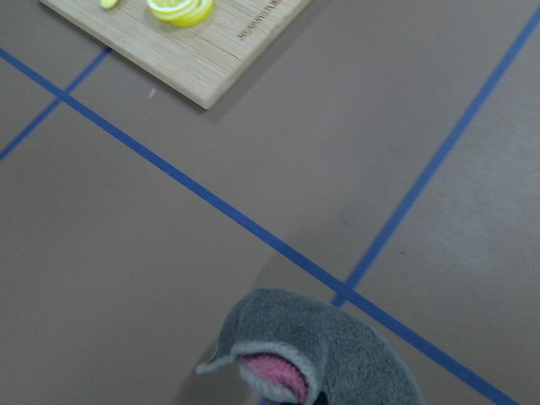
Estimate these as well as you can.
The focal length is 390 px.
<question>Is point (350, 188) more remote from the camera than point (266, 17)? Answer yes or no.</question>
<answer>No</answer>
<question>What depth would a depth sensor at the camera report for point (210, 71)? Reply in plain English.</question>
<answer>I'd estimate 42.8 cm.</answer>
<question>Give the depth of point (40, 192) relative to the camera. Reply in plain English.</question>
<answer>Looks like 41.5 cm.</answer>
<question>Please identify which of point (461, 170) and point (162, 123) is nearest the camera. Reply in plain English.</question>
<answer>I'd say point (461, 170).</answer>
